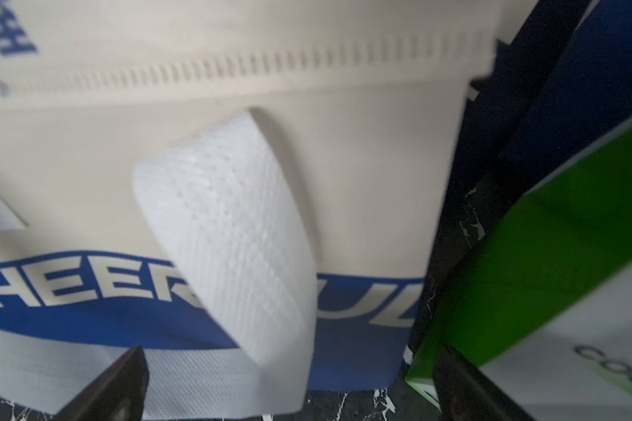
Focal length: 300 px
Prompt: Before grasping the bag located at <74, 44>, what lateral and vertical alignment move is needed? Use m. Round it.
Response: Left 0.04 meters, then up 0.09 meters.

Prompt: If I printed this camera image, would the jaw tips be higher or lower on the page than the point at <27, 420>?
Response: Higher.

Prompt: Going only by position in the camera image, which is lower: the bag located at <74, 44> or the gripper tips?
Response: The gripper tips.

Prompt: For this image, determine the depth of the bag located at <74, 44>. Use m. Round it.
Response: 0.06 meters.

